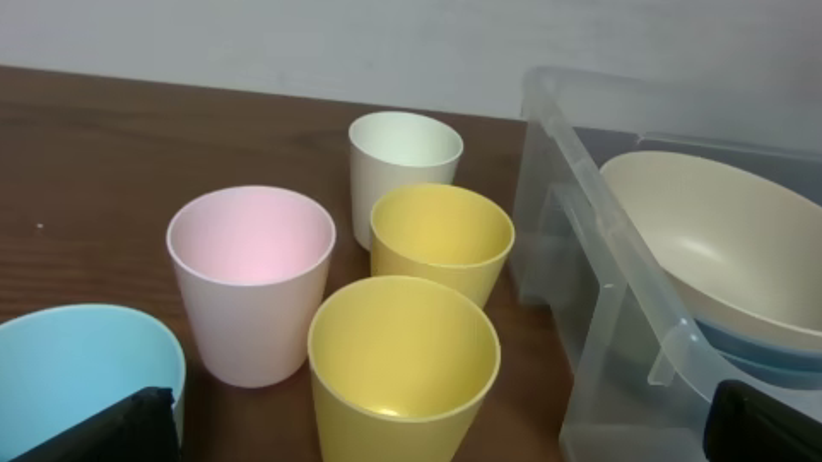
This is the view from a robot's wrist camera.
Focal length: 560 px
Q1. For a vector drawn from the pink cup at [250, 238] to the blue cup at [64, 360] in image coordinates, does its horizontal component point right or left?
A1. Left.

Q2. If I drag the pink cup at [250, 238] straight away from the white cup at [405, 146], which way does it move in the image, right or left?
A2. Left.

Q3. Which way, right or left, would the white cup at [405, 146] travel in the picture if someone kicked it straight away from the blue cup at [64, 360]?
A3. Right.

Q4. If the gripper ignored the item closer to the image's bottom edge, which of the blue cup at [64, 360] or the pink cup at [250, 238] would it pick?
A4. The pink cup.

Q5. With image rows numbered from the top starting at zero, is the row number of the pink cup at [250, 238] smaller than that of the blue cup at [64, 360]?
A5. Yes.

